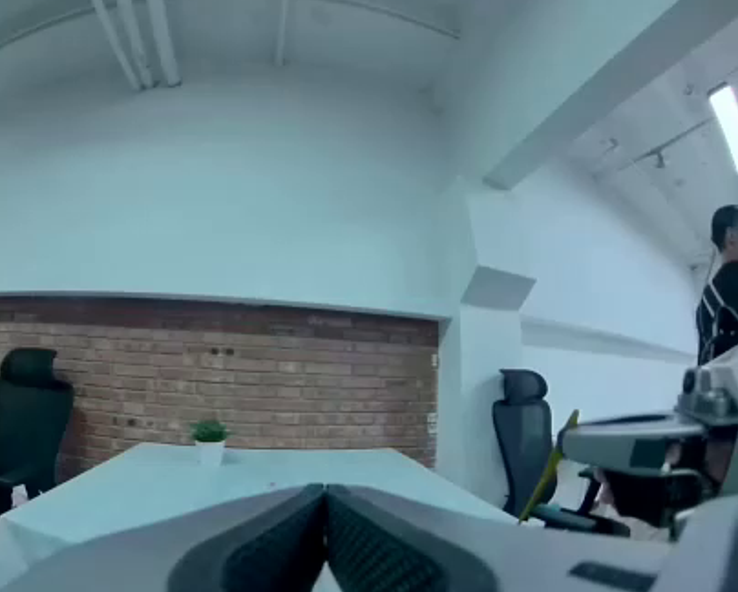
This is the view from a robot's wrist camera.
**Question:** I want the one farther from the camera, the table at (128,494) or the small potted plant at (210,430). Use a full sentence.
**Answer:** Ranking the table at (128,494) and the small potted plant at (210,430) by depth, the farther comes out as the small potted plant.

**Question:** Tell me if pixel (528,331) is farther away than pixel (512,147). (yes/no)
**Answer:** yes

**Question:** Is it pixel (320,95) or pixel (128,313) that's farther from the camera? Use a full sentence.
**Answer:** Between pixel (320,95) and pixel (128,313), the object deeper in the scene is pixel (320,95).

